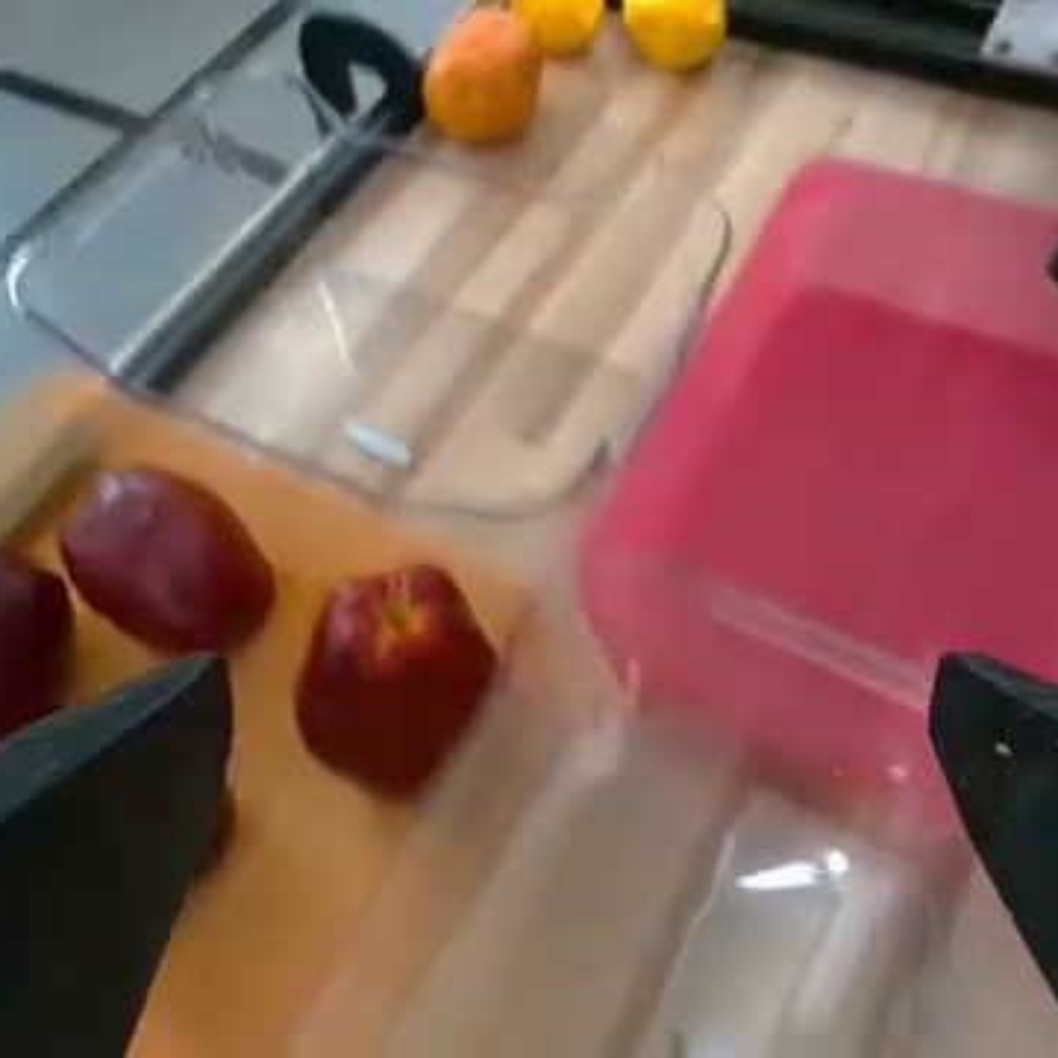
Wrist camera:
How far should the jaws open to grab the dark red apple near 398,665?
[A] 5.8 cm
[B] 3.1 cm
A
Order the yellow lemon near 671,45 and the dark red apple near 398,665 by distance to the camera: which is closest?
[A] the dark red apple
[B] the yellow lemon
A
